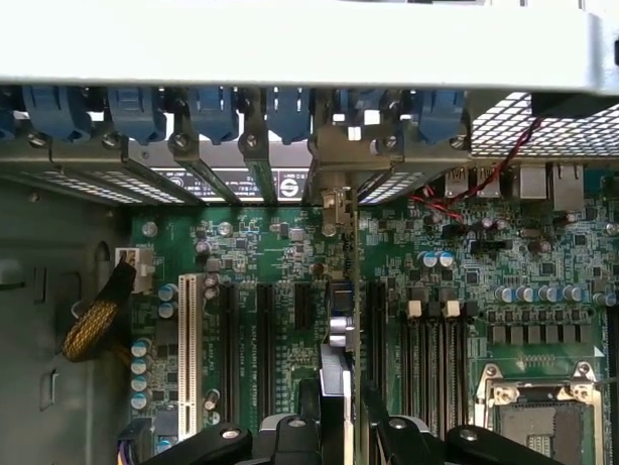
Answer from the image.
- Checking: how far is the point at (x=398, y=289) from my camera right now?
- 22.7 centimetres
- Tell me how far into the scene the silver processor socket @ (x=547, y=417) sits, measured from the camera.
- 22.4 centimetres
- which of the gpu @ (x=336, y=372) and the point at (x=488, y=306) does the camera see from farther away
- The point at (x=488, y=306)
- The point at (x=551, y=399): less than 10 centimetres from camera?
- No
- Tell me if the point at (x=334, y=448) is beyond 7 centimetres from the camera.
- Yes
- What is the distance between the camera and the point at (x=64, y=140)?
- 10.9 centimetres
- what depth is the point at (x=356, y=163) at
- 12.1 centimetres
